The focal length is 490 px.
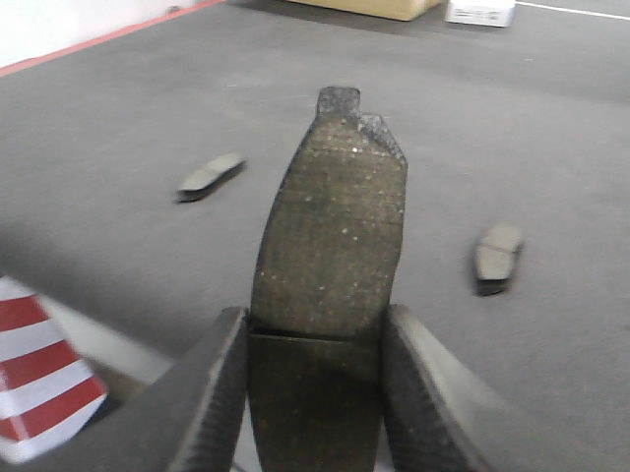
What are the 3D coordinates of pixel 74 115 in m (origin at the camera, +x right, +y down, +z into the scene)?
(-0.360, -0.158, 0.738)

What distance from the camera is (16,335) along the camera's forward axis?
896 mm

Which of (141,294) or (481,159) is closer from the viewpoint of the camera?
(141,294)

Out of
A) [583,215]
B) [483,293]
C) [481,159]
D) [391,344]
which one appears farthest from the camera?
[481,159]

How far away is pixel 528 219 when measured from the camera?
546mm

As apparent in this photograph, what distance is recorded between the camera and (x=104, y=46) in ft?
3.275

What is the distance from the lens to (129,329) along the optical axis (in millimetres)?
467

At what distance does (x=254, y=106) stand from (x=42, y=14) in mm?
593

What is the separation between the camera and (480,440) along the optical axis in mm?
71

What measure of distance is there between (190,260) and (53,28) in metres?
0.835

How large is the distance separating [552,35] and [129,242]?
1.066 meters

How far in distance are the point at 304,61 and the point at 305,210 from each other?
89.5cm

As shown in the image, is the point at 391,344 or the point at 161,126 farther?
the point at 161,126

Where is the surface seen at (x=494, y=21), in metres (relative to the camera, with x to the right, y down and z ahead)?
(0.433, -0.477, 1.169)

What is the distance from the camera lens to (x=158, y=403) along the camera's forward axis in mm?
81

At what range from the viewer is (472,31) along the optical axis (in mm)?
1136

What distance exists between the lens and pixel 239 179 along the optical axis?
0.606 meters

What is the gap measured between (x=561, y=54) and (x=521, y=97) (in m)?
0.290

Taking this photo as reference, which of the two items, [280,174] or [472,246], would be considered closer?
[472,246]

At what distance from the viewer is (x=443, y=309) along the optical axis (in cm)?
43.9

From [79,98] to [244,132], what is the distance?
0.966ft

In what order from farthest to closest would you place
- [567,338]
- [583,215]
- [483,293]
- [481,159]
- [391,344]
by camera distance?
[481,159], [583,215], [483,293], [567,338], [391,344]

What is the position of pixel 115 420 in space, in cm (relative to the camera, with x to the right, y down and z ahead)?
(-3.0, 3.1, 7.5)
